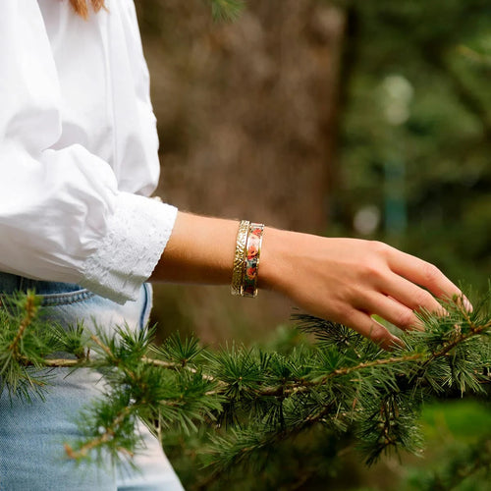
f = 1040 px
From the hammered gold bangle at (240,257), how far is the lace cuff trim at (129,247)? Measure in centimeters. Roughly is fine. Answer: 10 cm
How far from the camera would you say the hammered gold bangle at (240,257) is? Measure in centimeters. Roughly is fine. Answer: 90 cm
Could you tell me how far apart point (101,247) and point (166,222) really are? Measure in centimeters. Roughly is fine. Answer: 6 cm
